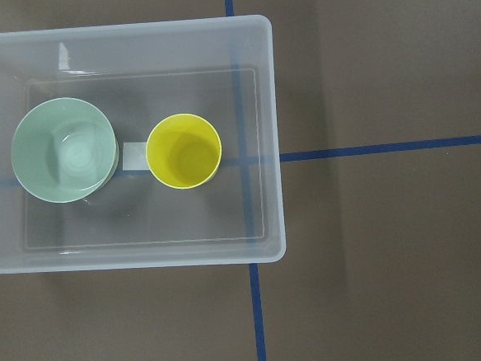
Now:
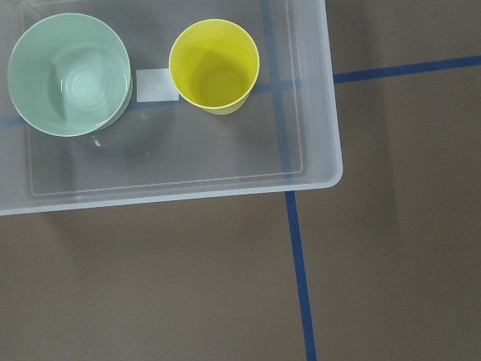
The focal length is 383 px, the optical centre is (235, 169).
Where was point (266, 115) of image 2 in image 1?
[234, 186]
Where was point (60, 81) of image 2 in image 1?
[57, 149]
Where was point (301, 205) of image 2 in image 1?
[262, 268]
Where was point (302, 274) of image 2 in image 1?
[260, 331]
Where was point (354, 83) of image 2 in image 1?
[311, 161]
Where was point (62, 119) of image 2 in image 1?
[56, 182]
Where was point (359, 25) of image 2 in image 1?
[317, 111]
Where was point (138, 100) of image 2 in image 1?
[124, 168]
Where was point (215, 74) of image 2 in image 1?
[191, 149]
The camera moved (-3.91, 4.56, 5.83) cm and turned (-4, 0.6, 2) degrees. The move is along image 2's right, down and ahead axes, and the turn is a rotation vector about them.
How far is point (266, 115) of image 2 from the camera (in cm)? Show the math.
Match in image 1: (234, 186)
Lens distortion: small
With the camera's turn undone = (234, 186) rotated by (4, -0.6, -2) degrees = (230, 159)
Disparity in y = 159 - 115 = 44 px
Pixels from centre = 159 - 169 = -10 px
Depth = (focal length × move down - pixels from centre × move ahead) / disparity = (383 × 4.56 - (-10) × 5.83) / 44 = (1746.48 - (-58.3)) / 44 = 1804.78 / 44 = 41.0 cm
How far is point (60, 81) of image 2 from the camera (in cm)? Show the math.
Match in image 1: (57, 149)
Lens distortion: small
With the camera's turn undone = (57, 149) rotated by (4, -0.6, -2) degrees = (50, 128)
Disparity in y = 128 - 81 = 47 px
Pixels from centre = 128 - 169 = -41 px
Depth = (focal length × move down - pixels from centre × move ahead) / disparity = (383 × 4.56 - (-41) × 5.83) / 47 = (1746.48 - (-239.03)) / 47 = 1985.51 / 47 = 42.2 cm
